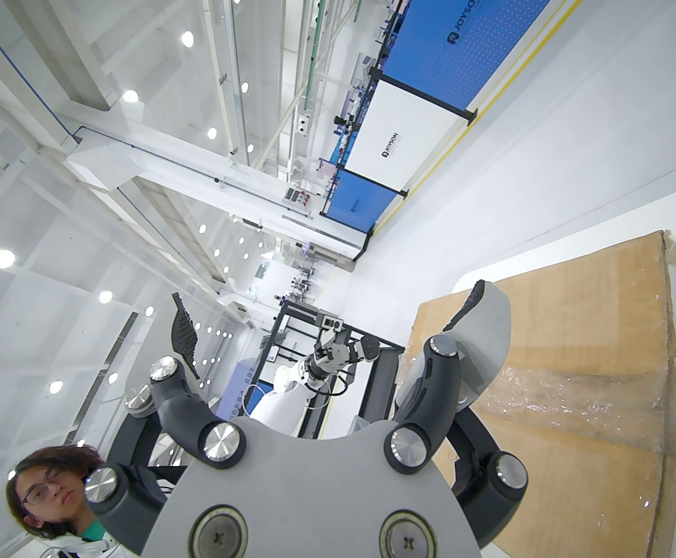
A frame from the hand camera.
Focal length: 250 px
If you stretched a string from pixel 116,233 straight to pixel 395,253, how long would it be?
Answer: Around 411.7 centimetres, point to point.
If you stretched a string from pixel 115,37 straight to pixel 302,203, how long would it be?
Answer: Around 305.0 centimetres, point to point.
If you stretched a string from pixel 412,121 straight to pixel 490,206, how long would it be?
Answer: Around 178.2 centimetres, point to point.
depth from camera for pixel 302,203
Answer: Maybe 420.8 centimetres.
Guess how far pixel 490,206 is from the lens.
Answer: Looks like 168.3 centimetres.
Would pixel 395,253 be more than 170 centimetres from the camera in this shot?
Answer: yes
